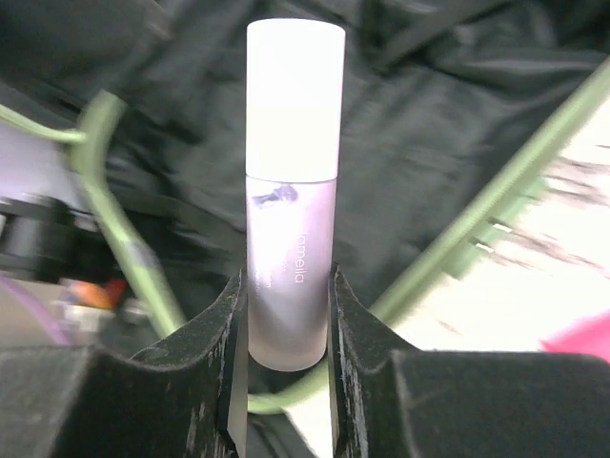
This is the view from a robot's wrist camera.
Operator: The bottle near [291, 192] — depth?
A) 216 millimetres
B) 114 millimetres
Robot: B)
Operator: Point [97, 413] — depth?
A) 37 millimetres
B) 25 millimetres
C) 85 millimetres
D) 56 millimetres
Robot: A)
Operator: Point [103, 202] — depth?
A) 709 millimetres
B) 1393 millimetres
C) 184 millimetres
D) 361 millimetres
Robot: D)
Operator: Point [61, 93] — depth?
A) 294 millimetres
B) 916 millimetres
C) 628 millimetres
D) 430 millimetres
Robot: D)
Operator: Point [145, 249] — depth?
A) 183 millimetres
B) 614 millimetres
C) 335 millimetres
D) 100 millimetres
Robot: C)
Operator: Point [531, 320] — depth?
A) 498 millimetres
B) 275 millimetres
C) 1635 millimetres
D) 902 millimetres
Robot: B)
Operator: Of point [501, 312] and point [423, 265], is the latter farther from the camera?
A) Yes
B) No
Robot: B)
